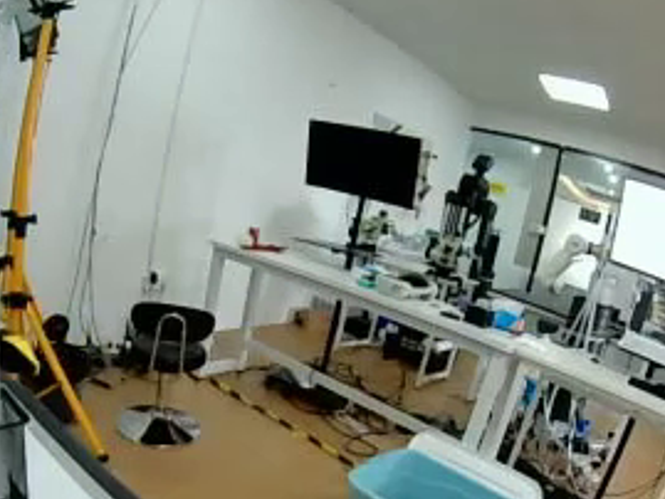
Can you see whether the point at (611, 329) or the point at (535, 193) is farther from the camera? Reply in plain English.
Checking the point at (611, 329) against the point at (535, 193), the farther from the camera turns out to be the point at (535, 193).
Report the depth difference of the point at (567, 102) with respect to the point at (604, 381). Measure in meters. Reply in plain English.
The offset in depth of the point at (567, 102) relative to the point at (604, 381) is 3.23m.
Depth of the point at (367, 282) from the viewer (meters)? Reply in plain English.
The camera sees the point at (367, 282) at a depth of 2.22m.
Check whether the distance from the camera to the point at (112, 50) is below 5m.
Yes.
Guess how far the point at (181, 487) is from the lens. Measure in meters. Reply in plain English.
From the lens, the point at (181, 487) is about 1.66m away.
